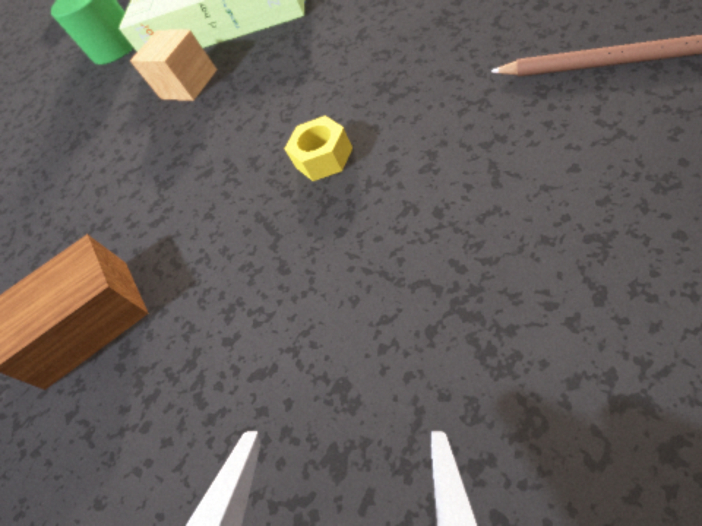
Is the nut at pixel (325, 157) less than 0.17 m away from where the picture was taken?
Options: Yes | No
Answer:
No
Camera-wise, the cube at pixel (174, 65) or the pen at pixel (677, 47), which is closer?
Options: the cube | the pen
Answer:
the pen
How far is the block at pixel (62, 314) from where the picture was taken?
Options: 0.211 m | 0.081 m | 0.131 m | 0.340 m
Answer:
0.211 m
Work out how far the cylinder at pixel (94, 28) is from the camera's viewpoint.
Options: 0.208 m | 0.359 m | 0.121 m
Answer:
0.359 m
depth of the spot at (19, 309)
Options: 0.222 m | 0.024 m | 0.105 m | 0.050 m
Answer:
0.222 m
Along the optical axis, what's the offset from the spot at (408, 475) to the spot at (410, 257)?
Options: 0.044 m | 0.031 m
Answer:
0.044 m
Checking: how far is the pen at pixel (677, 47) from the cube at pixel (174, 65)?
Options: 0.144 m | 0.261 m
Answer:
0.261 m
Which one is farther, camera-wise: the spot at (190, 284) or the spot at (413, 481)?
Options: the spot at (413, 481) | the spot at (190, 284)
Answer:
the spot at (190, 284)
